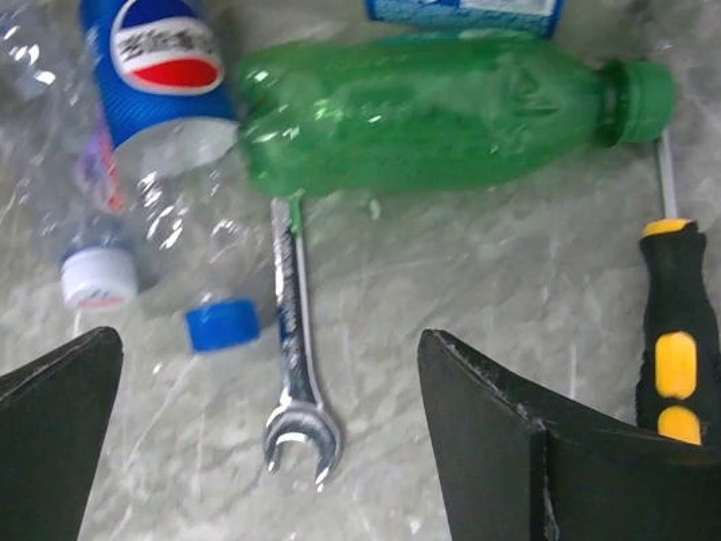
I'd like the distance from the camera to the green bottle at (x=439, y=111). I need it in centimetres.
21.5
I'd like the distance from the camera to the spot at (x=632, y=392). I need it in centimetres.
23.6
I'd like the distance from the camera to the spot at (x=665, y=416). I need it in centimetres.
20.9
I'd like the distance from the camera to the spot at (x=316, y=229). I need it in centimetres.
26.9
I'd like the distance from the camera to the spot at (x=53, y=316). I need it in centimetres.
28.9
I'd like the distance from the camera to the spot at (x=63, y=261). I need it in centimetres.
24.7
